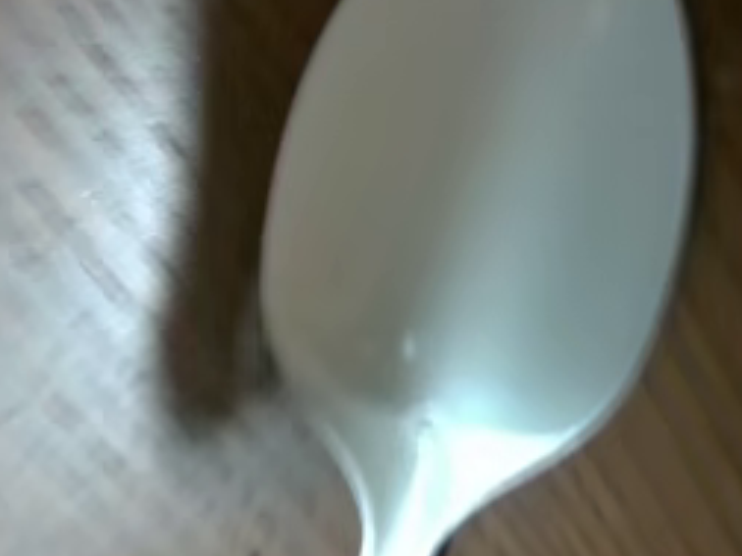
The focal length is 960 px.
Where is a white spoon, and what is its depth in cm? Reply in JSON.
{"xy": [490, 136], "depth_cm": 8.1}
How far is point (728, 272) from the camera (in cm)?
8.7
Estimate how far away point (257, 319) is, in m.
0.10
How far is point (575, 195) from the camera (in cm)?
8.2
